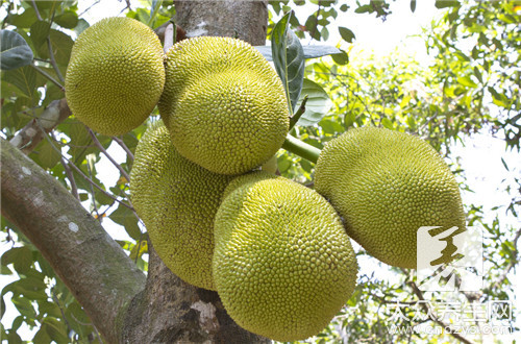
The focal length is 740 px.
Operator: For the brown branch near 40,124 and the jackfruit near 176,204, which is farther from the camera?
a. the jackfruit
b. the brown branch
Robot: b. the brown branch
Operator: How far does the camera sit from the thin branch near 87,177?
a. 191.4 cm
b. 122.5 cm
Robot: a. 191.4 cm
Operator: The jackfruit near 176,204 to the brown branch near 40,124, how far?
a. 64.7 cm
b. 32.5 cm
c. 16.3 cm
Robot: a. 64.7 cm
